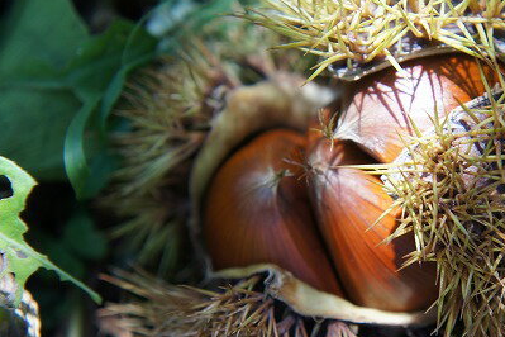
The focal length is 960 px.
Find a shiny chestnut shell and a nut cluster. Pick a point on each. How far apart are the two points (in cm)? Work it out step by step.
Shiny chestnut shell: at (365, 232), depth ≈ 13.0 cm
Nut cluster: at (338, 190), depth ≈ 13.1 cm
Difference across the image ≈ 0.7 cm
Depth difference = 13.1 − 13.0 = 0.1 cm
Distance = √(difference across the image² + depth difference²) = √(0.7² + 0.1²) = 0.7 cm
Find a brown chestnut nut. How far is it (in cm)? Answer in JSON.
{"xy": [266, 212], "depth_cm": 13.9}
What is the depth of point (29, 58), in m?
0.166
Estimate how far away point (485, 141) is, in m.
0.124
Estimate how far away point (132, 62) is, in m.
0.159
